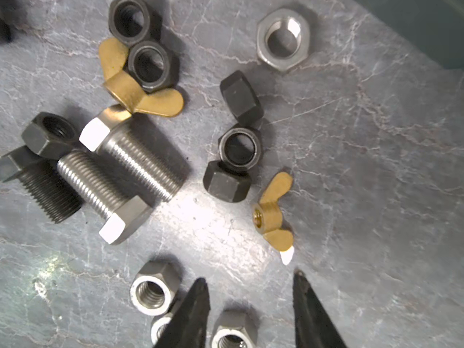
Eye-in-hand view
If this photo were mirrored horizontally, which would appear on the left, the black hex nut at (235, 88) or the silver nut at (155, 285)?
=> the black hex nut
From the viewpoint of someone facing the lens, which side is the brass wing nut at (162, 103) on when compared to the black hex nut at (235, 88), right or left?
=> right
If the camera pans right, does the brass wing nut at (162, 103) leave the frame later or earlier than whatever is at the centre right now?
=> earlier
